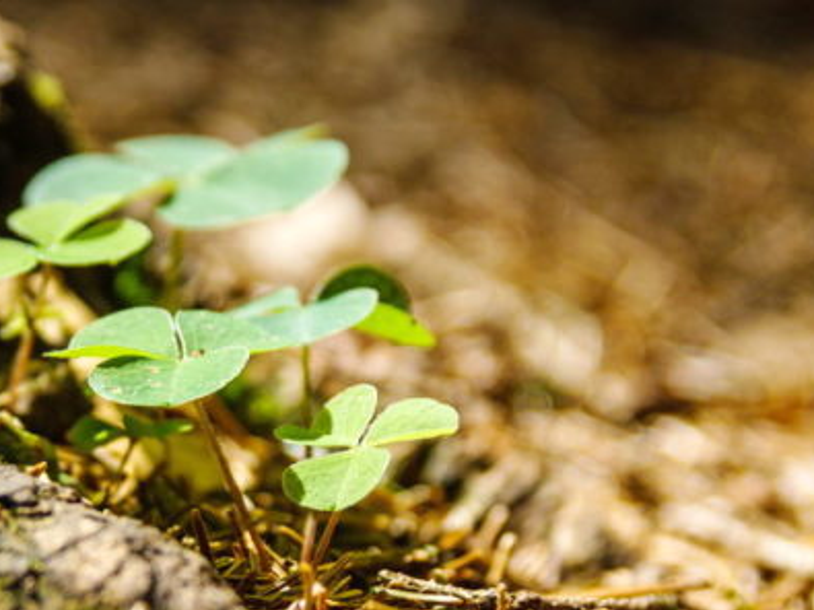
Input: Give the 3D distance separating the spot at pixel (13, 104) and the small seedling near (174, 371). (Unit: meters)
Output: 0.078 meters
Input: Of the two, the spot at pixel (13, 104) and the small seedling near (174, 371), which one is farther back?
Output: the spot at pixel (13, 104)
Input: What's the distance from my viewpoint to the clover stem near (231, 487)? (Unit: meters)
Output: 0.127 meters
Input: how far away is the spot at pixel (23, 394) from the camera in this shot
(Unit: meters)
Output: 0.144 meters
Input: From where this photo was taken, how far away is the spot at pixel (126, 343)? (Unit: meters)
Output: 0.122 meters
